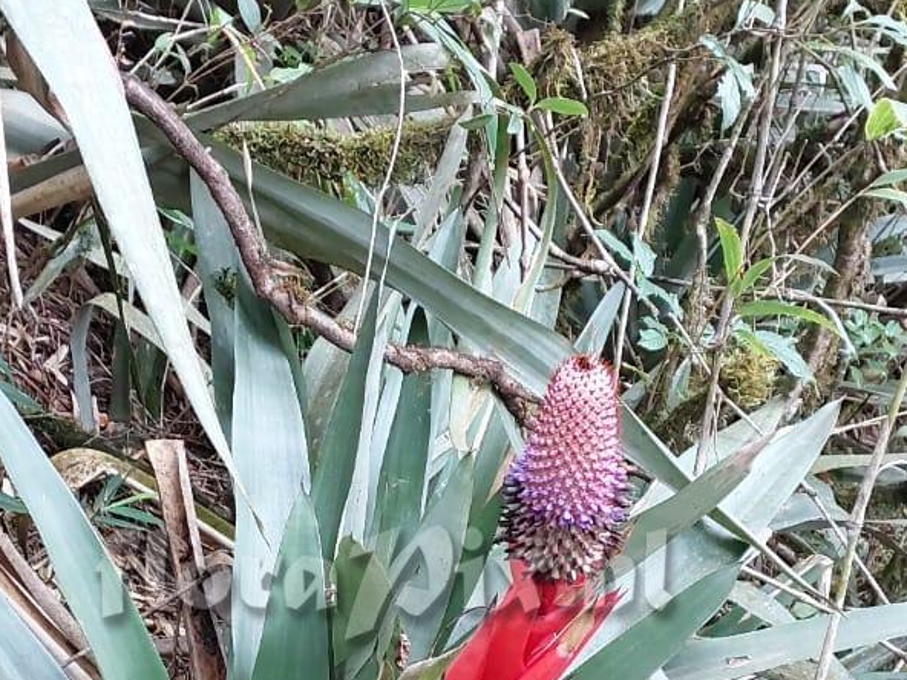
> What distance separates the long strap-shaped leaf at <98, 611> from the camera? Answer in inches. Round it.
44in
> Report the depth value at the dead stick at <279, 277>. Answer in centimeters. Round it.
129cm
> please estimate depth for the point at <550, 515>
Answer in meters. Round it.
0.89m
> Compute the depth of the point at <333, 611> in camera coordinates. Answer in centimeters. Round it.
118cm
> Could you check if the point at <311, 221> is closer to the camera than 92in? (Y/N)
Y
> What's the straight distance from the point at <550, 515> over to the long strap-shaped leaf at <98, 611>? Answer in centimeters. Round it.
37cm
